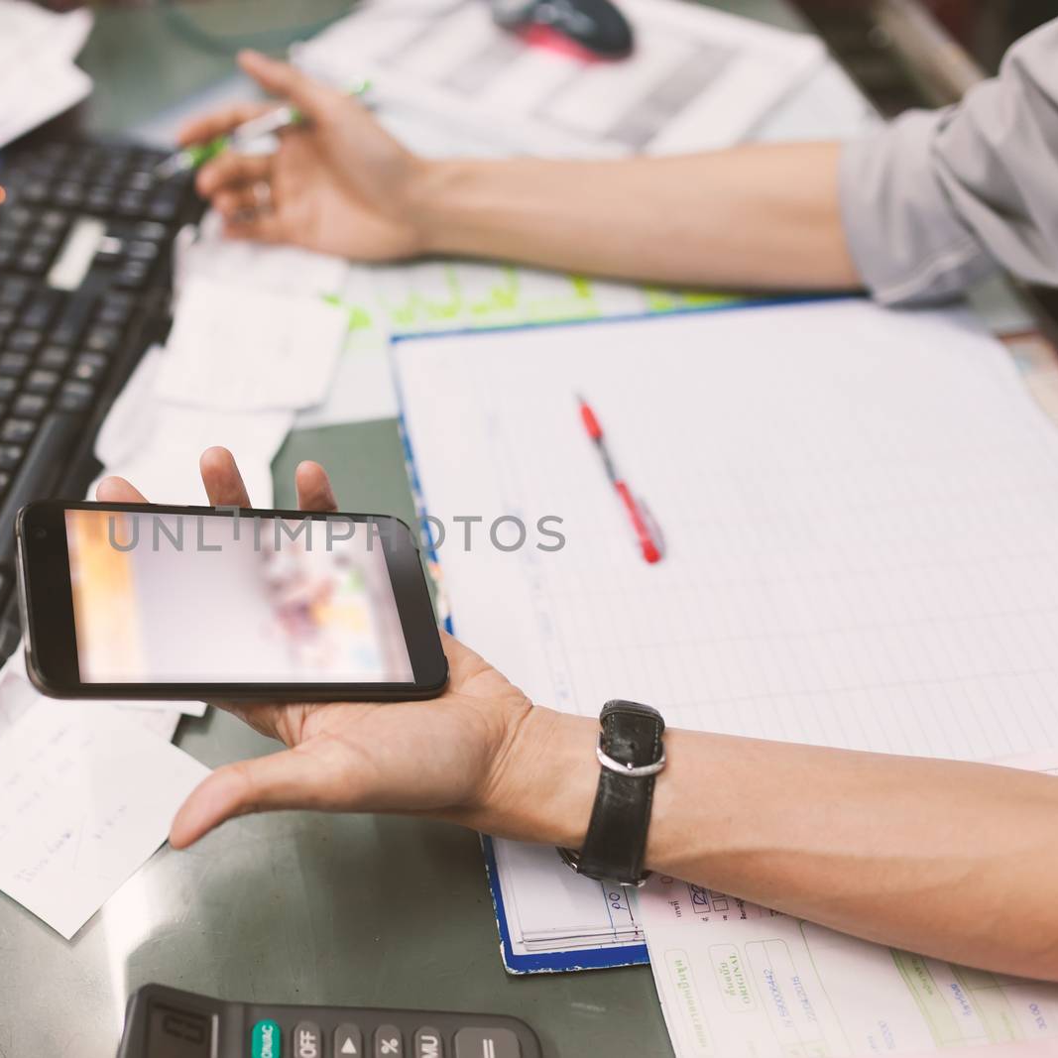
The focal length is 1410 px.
Q1. How far is pixel column 883, row 476 from where the picture was taken? Use mm. Use a full sentence.
A1. The depth of pixel column 883, row 476 is 630 millimeters.

Q2. how far away is the smartphone at column 224, row 603 from pixel column 669, row 904
Use mm. Use a full sentence.
A2. The direct distance between pixel column 669, row 904 and the smartphone at column 224, row 603 works out to 197 millimeters.

Q3. Give the 3D distance separating pixel column 655, row 773 and pixel column 883, row 476. Use mm. Use a full sentence.
A3. In the real scene, pixel column 655, row 773 and pixel column 883, row 476 are separated by 206 millimeters, point to point.

